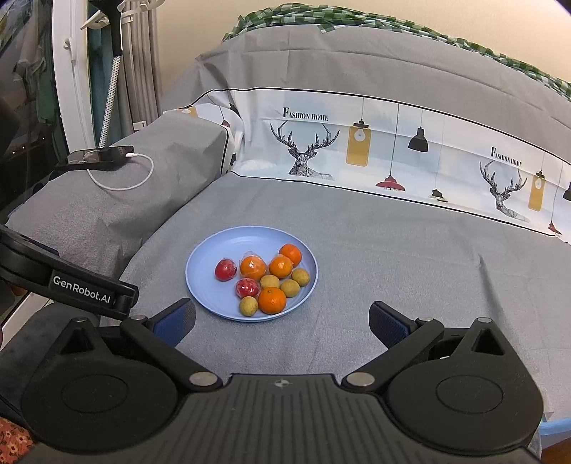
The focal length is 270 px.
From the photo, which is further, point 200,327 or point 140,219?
point 140,219

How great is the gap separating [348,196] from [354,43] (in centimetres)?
43.4

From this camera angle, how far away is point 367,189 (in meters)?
0.64

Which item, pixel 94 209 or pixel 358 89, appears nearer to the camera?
pixel 94 209

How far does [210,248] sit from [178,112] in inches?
14.95

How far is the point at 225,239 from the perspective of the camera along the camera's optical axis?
1.487 feet

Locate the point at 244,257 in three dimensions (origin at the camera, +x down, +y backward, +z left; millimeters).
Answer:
(27, -389, 57)

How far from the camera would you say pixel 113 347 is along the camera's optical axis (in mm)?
73

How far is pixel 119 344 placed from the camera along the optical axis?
0.07 metres

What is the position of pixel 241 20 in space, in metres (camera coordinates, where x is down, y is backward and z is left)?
(-0.755, -0.685, 0.146)

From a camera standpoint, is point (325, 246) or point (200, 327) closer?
point (200, 327)

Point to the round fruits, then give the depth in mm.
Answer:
(272, 300), 341 mm

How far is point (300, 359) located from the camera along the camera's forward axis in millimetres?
301

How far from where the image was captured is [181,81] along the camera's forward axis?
2.324ft

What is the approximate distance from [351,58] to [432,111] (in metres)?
0.26

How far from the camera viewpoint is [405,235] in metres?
0.50

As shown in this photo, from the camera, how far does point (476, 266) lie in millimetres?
423
